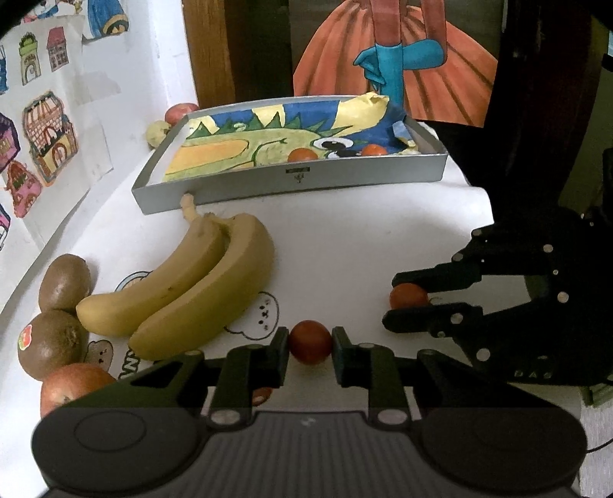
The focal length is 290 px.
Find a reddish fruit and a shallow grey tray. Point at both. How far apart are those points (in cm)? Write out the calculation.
Reddish fruit: at (405, 294), depth ≈ 17.1 cm
Shallow grey tray: at (426, 166), depth ≈ 27.7 cm
Difference across the image ≈ 14.3 cm
Depth difference = 27.7 - 17.1 = 10.6 cm
Distance = √(difference across the image² + depth difference²) = √(14.3² + 10.6²) = 17.8 cm
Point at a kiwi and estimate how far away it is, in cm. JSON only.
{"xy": [67, 280], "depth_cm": 17.3}
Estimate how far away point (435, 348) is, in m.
0.172
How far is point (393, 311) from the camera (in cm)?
16.7
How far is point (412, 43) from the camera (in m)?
0.533
